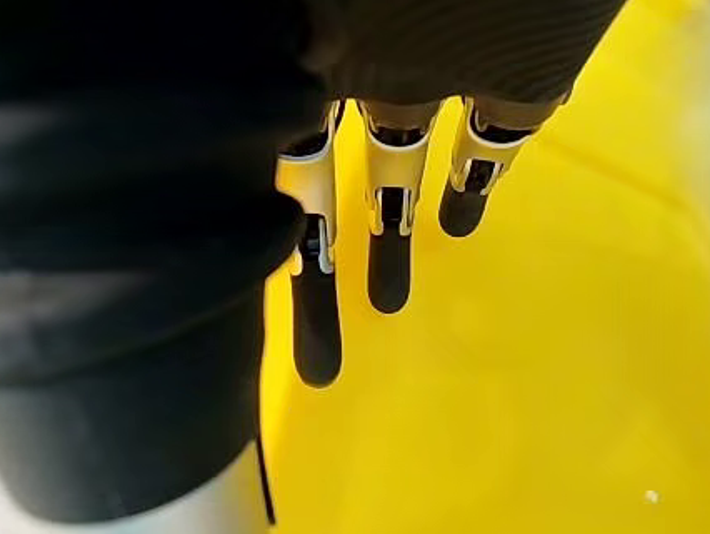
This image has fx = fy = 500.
| pixel (397, 14) depth | 6 centimeters. |
| measured distance pixel (235, 316) to pixel (30, 287) | 2 centimeters. |
| pixel (149, 448) observed depth | 6 centimeters. |
| pixel (237, 516) range from camera | 7 centimeters. |
